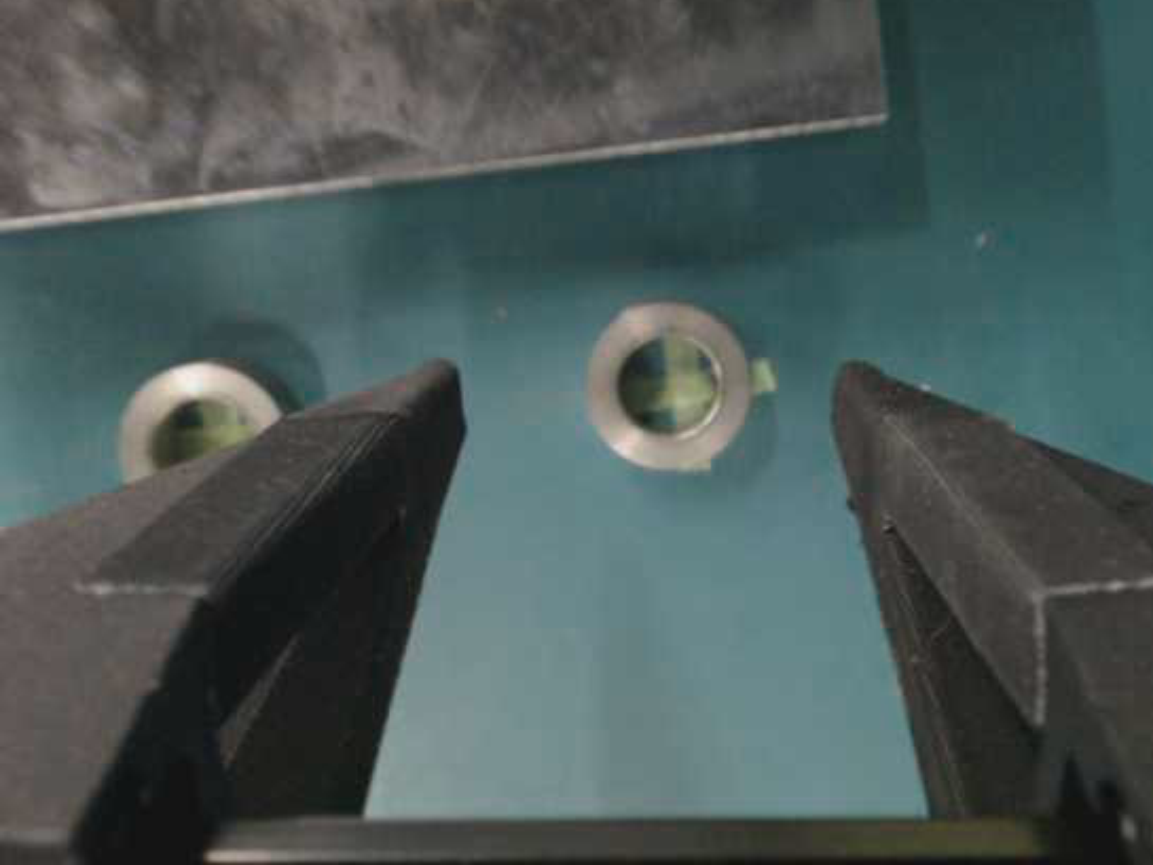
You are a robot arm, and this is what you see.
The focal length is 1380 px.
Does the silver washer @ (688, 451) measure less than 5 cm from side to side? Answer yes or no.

yes

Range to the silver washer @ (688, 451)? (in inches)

8.3

